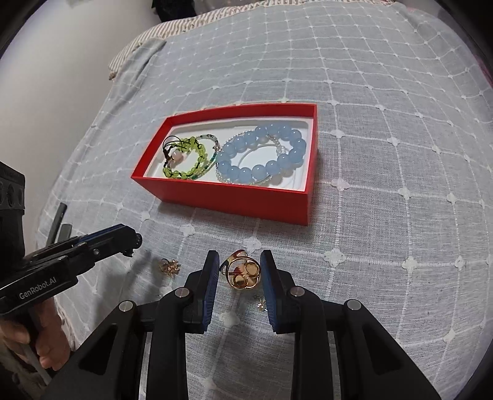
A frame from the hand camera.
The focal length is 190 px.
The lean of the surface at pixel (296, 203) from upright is 1 deg.
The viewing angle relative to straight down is 33 deg.
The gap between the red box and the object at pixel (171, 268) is 0.059 m.
